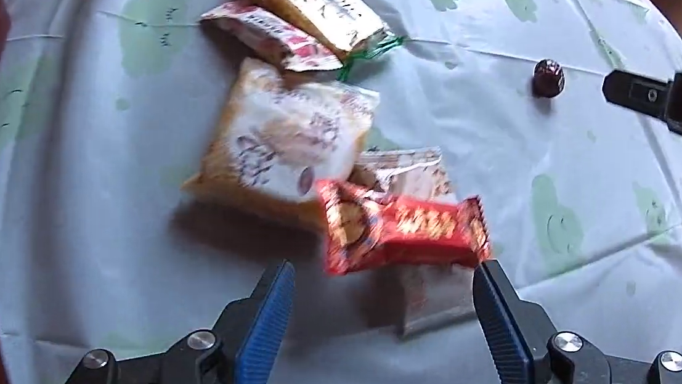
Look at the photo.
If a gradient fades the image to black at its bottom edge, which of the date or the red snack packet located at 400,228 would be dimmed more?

the red snack packet

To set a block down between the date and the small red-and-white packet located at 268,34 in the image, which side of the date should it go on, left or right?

left

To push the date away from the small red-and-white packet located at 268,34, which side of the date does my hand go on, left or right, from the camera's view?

left

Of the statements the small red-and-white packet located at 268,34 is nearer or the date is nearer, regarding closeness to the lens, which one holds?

the small red-and-white packet is nearer

